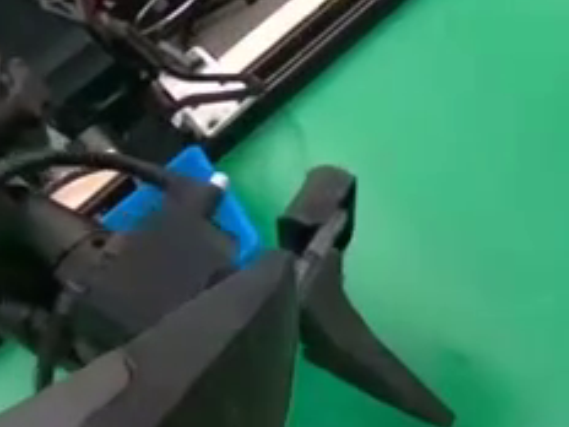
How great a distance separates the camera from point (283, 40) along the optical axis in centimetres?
67.4

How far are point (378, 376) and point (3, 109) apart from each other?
182mm

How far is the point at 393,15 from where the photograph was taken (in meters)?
0.621

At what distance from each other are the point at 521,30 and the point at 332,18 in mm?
198

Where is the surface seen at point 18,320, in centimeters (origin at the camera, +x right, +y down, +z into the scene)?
(-9.5, 3.8, 31.1)

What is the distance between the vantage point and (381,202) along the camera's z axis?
1.553ft

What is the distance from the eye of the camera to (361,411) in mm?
375

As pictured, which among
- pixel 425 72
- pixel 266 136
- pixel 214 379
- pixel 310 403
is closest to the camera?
pixel 214 379

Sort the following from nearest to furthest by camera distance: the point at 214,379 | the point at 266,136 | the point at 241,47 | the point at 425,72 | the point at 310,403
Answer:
the point at 214,379 → the point at 310,403 → the point at 425,72 → the point at 266,136 → the point at 241,47

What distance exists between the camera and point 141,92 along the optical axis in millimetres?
599

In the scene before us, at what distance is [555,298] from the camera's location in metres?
0.346

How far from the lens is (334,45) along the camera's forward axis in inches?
24.48

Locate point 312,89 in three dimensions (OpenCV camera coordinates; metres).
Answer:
(0.024, -0.097, 0.617)

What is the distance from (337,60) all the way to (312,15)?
0.210ft

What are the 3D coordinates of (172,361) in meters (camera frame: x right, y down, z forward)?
(-0.010, 0.013, 0.075)

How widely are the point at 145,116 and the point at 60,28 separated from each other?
0.089 metres

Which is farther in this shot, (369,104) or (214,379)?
(369,104)

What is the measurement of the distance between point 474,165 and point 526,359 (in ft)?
0.462

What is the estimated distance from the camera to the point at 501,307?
0.361 metres

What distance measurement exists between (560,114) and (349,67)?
0.714 feet

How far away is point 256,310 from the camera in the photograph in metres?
0.087
